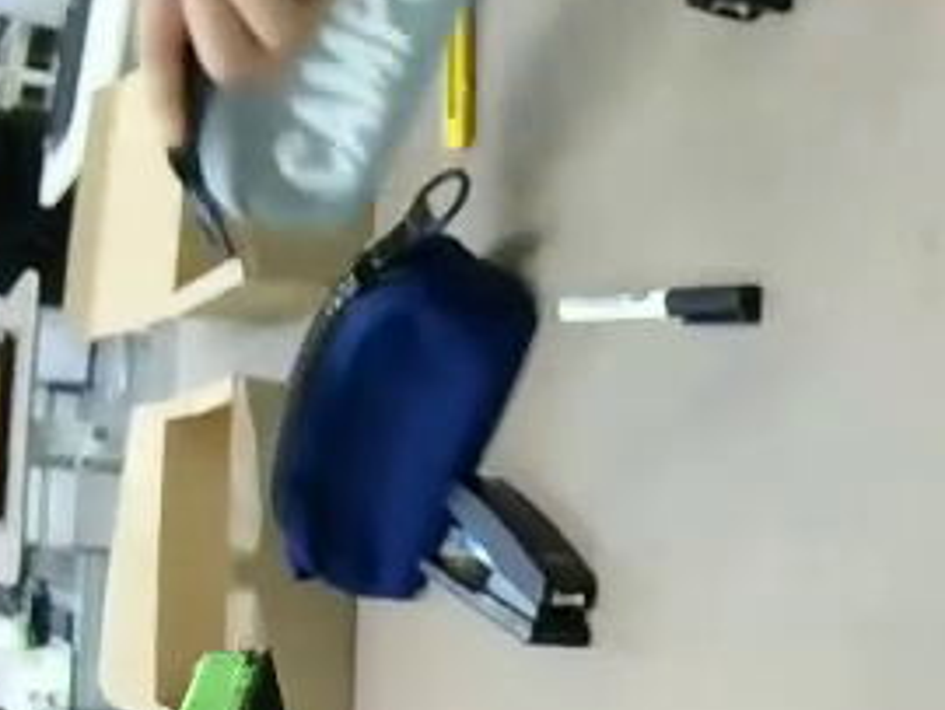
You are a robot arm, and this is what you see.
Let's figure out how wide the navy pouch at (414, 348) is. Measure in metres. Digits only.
0.106
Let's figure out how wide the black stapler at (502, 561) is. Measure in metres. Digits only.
0.051
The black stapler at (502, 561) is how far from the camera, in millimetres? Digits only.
577
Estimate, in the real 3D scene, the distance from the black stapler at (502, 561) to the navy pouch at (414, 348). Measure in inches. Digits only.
4.5
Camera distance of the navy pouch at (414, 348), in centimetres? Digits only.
61.9
